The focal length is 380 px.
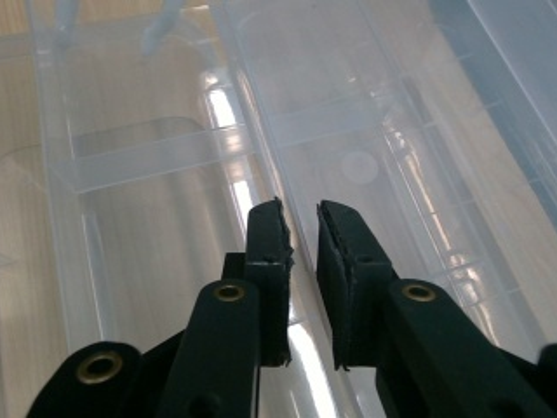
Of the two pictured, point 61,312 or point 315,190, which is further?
point 315,190

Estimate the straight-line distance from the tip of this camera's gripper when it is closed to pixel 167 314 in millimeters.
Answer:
189

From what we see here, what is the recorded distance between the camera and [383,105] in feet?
1.154

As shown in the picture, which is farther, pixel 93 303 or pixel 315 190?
pixel 315 190

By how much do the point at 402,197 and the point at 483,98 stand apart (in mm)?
145

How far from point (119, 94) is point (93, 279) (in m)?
0.160

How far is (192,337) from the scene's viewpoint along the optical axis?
6.1 cm

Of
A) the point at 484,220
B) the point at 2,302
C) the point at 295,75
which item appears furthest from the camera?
the point at 295,75

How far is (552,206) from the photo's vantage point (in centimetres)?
33.8

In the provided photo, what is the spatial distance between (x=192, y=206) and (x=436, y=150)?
0.219 meters

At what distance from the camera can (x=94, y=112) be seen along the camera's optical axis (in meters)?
0.315

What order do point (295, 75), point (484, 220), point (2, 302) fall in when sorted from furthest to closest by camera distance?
point (295, 75) > point (484, 220) > point (2, 302)

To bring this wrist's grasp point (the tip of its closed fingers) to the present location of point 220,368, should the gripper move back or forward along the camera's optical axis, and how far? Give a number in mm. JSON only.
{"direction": "back", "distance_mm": 58}

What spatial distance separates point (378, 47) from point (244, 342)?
379mm

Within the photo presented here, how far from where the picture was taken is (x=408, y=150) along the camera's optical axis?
1.105 feet

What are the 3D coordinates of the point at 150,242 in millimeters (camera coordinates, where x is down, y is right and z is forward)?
(26, -97, 283)

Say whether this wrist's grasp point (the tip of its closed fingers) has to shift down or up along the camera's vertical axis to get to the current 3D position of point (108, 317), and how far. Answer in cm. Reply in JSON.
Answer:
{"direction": "down", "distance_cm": 7.0}

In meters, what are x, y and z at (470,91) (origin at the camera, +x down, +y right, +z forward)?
(-0.115, 0.187, 0.372)

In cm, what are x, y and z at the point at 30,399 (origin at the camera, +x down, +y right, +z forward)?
(12.4, -16.1, 23.9)

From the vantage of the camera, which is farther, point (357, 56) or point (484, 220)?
point (357, 56)

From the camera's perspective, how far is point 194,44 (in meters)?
0.347

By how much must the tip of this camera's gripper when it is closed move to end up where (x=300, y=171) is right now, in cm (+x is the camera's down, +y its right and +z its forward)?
(-3.8, 1.2, 20.4)

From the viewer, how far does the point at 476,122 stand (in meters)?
0.360

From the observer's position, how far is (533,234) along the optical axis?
32.7 centimetres

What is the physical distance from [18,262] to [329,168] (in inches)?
9.80

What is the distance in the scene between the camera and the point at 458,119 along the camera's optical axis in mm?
358

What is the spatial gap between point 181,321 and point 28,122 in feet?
0.685
